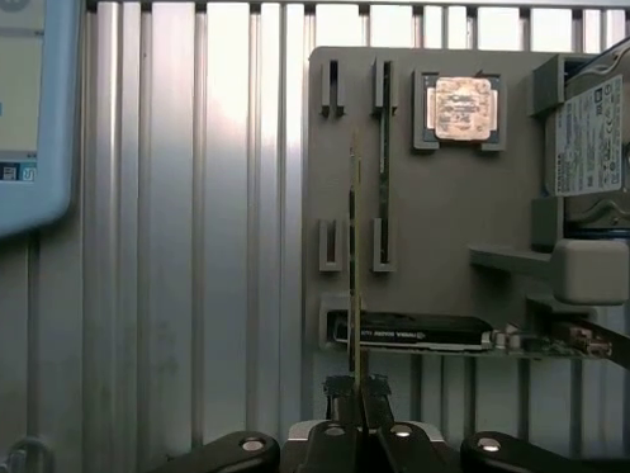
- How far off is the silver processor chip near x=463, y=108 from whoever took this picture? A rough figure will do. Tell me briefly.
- Estimated at 34 cm.
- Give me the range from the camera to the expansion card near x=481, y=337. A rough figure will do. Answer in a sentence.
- That's 28 cm.
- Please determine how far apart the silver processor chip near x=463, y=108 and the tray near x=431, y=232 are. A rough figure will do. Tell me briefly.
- Close to 9 cm.
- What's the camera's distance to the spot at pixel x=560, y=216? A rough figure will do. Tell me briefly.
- Depth: 32 cm.
